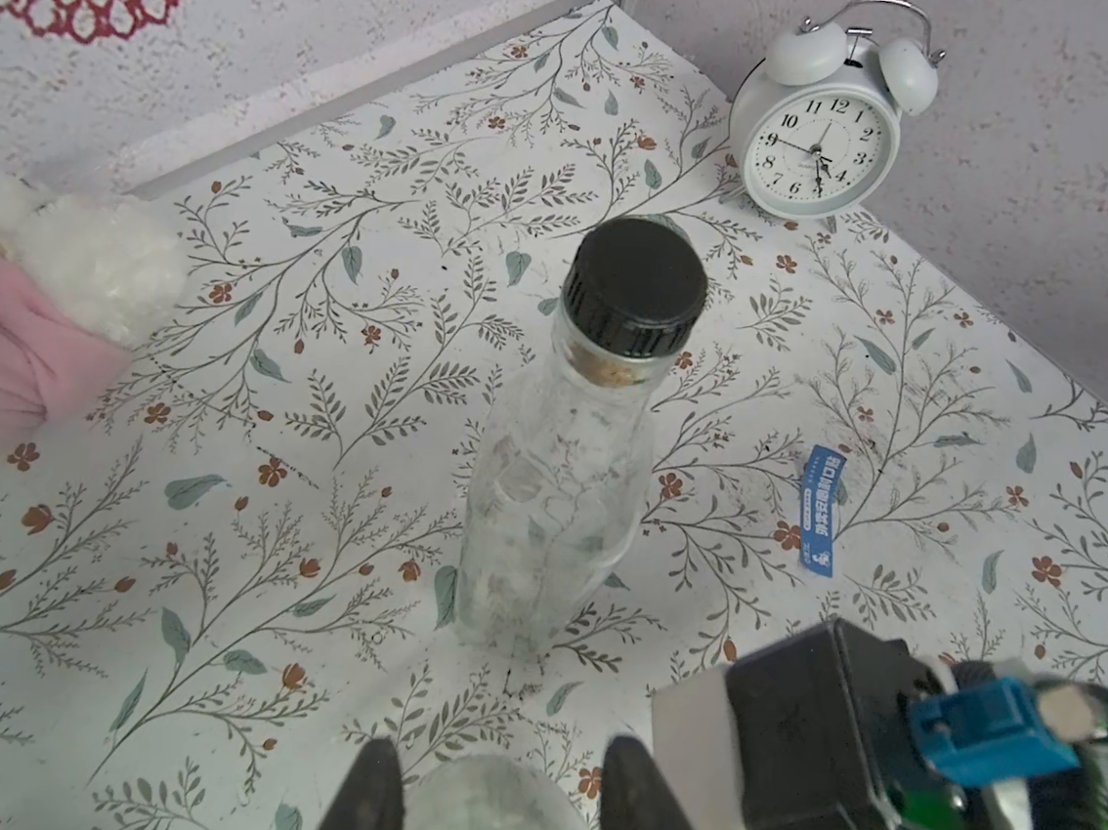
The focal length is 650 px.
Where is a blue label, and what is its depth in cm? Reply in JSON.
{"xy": [828, 465], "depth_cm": 41.3}
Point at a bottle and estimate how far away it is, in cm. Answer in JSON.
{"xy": [561, 473], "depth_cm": 19.1}
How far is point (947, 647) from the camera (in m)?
0.370
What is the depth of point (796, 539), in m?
0.392
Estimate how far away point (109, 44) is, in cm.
43.5
